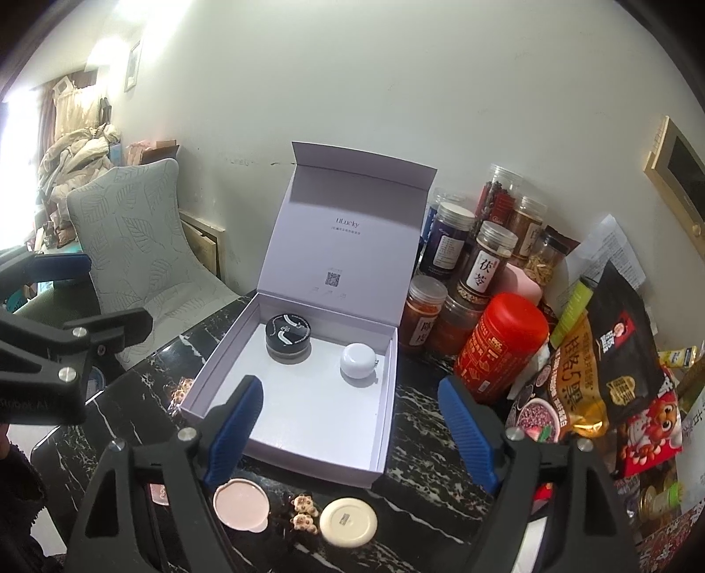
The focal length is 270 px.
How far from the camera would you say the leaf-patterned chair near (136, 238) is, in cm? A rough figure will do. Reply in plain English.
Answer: The leaf-patterned chair near (136, 238) sits 65 centimetres from the camera.
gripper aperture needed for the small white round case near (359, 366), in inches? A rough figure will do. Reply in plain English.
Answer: The span of the small white round case near (359, 366) from edge to edge is 2 inches.
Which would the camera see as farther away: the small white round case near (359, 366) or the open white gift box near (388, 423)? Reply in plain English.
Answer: Of the pair the small white round case near (359, 366) and the open white gift box near (388, 423), the one farther out is the small white round case.
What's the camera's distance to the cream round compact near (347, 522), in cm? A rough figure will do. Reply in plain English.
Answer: The camera is separated from the cream round compact near (347, 522) by 19 centimetres.
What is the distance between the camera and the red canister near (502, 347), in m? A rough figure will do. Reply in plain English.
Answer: Along the camera's viewing axis, the red canister near (502, 347) is 0.31 metres out.
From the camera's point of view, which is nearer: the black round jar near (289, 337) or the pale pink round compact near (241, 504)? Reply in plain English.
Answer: Comparing the black round jar near (289, 337) with the pale pink round compact near (241, 504), the nearer to the camera is the pale pink round compact.
